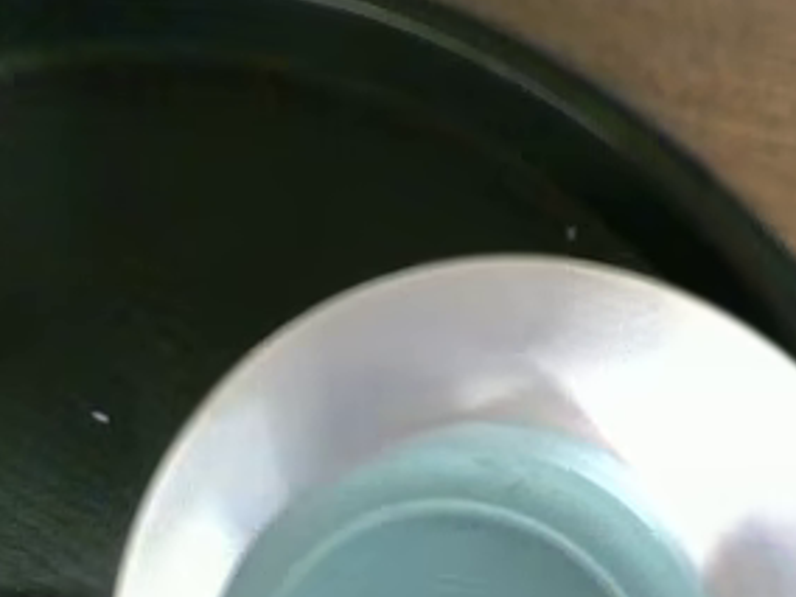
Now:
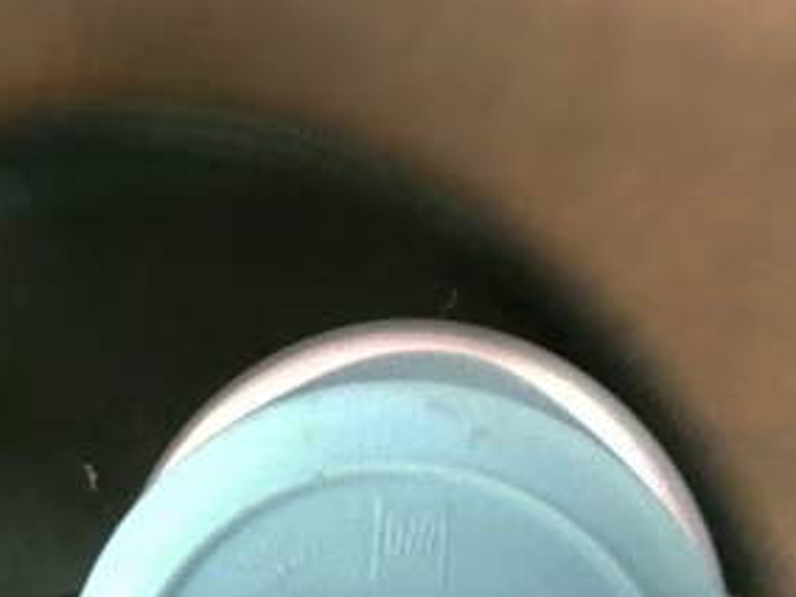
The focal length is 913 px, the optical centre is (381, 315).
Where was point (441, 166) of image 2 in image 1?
[562, 51]
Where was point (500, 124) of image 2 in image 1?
[641, 1]
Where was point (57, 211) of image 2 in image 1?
[72, 84]
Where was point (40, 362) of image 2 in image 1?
[42, 270]
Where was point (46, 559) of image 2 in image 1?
[36, 514]
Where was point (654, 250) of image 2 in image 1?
out of view
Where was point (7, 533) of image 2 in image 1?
out of view
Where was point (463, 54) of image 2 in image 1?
out of view
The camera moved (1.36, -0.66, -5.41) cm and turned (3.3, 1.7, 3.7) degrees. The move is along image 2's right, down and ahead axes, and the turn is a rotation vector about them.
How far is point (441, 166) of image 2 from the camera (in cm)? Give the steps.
Same point in image 1: (562, 51)
Lens distortion: small
With the camera's turn undone = (562, 51) rotated by (-3.3, -1.7, -3.7) degrees = (516, 98)
Shift in x = 516 - 441 = 75 px
Pixels from centre = 516 - 381 = 135 px
Depth = (focal length * move right - pixels from centre * move ahead) / shift = (913 * 1.36 - 135 * (-5.41)) / 75 = (1241.68 - (-730.35)) / 75 = 1972.03 / 75 = 26.3 cm
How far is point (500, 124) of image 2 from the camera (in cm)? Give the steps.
Same point in image 1: (641, 1)
Lens distortion: small
With the camera's turn undone = (641, 1) rotated by (-3.3, -1.7, -3.7) degrees = (589, 46)
Shift in x = 589 - 500 = 89 px
Pixels from centre = 589 - 381 = 208 px
Depth = (focal length * move right - pixels from centre * move ahead) / shift = (913 * 1.36 - 208 * (-5.41)) / 89 = (1241.68 - (-1125.28)) / 89 = 2366.96 / 89 = 26.6 cm
